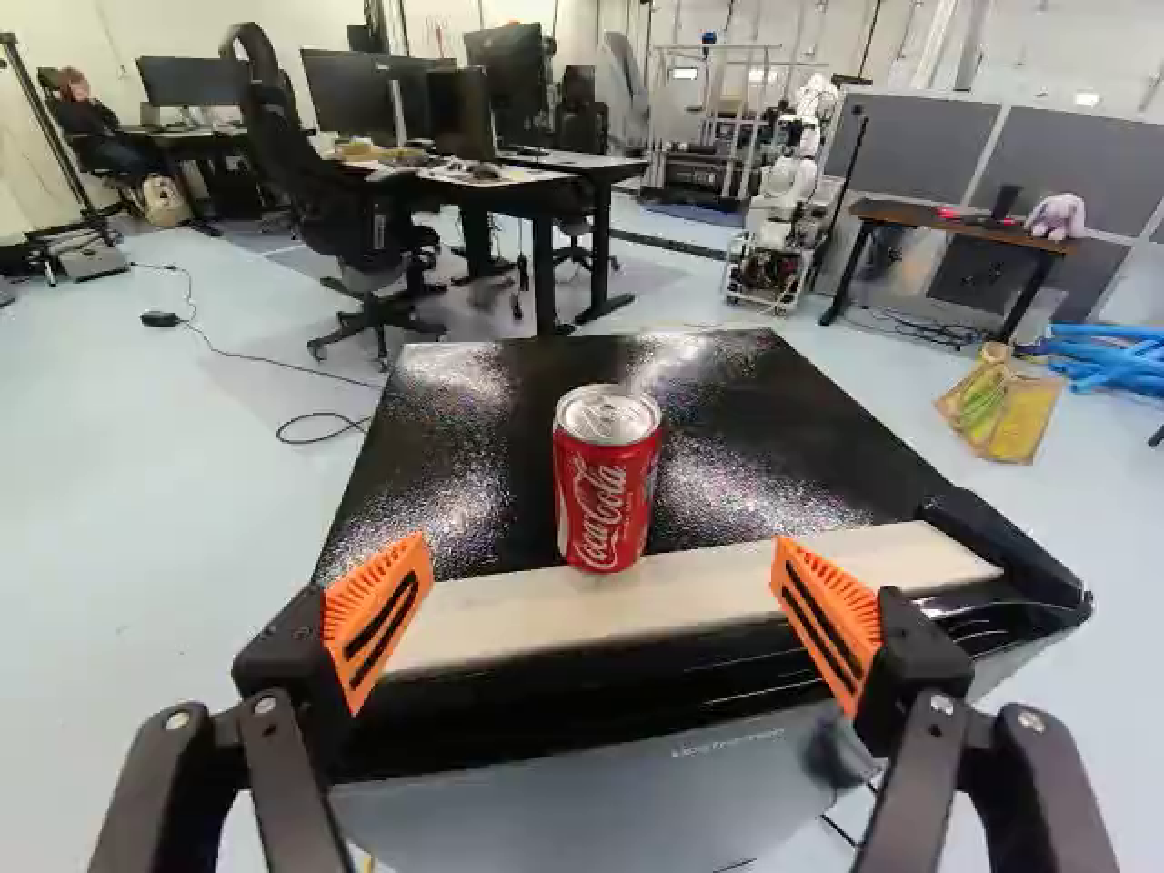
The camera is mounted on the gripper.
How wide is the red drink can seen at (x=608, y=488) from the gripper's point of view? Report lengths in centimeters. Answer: 5.4 cm
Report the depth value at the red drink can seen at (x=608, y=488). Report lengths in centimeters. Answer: 22.0 cm
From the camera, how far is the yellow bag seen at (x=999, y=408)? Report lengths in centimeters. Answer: 167.1 cm
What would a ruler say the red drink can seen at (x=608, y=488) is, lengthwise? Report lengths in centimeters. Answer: 11.0 cm
